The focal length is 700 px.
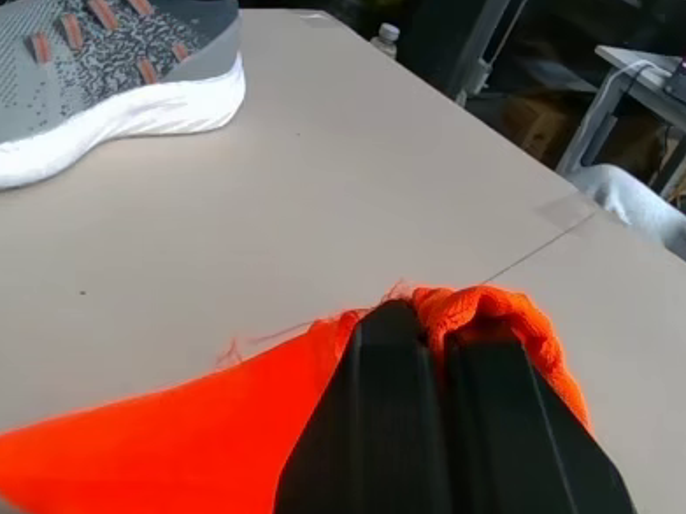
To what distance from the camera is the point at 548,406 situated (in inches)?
2.75

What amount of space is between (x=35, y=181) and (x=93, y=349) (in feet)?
0.376

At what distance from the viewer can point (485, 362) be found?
0.246ft

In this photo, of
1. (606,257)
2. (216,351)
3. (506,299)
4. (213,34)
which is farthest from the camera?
(606,257)

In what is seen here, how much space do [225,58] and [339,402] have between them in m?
0.411

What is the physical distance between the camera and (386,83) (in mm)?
688

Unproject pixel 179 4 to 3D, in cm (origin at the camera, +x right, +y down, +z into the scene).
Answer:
(-9.3, -14.4, 39.7)

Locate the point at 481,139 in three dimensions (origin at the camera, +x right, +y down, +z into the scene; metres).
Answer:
(0.134, -0.114, 0.671)

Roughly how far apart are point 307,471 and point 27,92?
32.8 cm

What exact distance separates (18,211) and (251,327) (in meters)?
0.128

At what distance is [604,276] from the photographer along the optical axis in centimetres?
53.6

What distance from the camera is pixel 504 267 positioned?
485 millimetres

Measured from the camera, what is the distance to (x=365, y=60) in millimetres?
720

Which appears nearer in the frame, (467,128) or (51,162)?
(51,162)

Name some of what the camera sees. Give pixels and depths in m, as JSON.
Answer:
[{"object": "shoe", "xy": [21, 65], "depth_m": 0.338}]

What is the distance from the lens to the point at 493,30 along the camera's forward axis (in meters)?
1.383

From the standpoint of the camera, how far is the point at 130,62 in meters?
0.380

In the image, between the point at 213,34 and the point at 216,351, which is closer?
the point at 216,351
